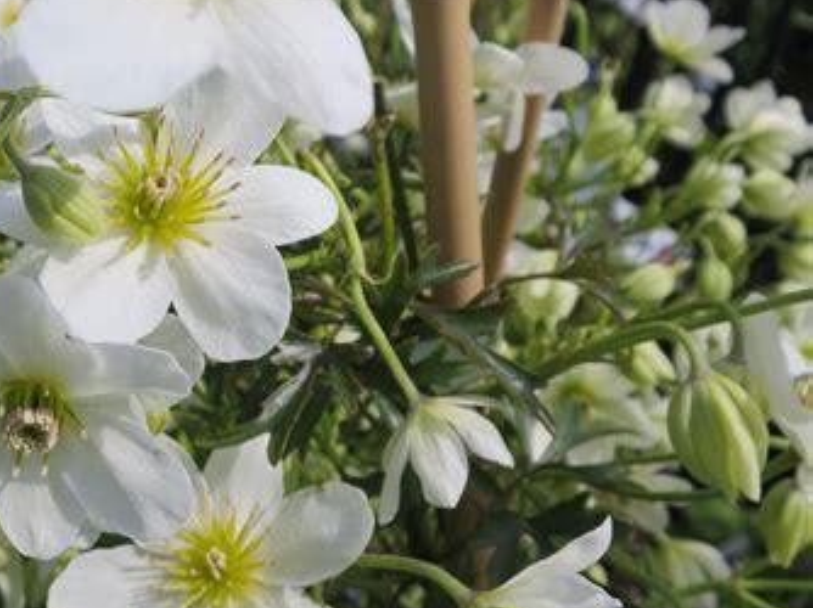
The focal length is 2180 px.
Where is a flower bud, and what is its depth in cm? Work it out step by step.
Pixel: (719, 434)
Edge pixels: (692, 378), (750, 497)
Apparent span = sqrt((750 - 692)^2 + (497 - 378)^2) = 132 px
Real span ≈ 1.8 cm
Distance = focal length * real span / apparent span = 2180 * 1.8 / 132 = 29.7 cm
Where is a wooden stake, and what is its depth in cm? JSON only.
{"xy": [541, 25], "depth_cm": 35.5}
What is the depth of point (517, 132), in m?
0.35
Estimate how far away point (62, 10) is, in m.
0.27
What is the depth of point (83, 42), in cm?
27.0
